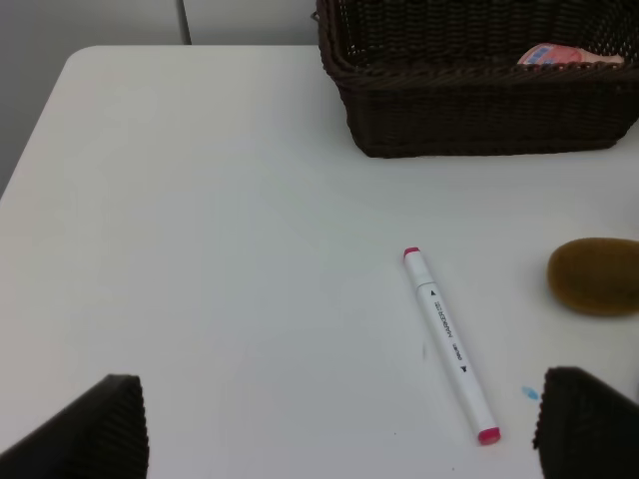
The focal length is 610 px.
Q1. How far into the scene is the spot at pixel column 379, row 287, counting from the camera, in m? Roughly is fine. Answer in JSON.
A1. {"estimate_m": 0.45}

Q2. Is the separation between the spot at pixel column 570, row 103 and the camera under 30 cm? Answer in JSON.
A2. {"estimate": false}

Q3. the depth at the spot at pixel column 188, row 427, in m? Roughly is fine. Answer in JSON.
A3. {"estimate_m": 0.38}

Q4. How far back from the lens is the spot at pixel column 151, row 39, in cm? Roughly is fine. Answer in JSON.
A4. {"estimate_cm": 72}

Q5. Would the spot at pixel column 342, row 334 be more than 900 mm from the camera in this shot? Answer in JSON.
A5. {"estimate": false}

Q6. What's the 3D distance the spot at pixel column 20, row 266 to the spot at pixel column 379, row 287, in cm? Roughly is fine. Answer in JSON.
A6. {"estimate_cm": 27}

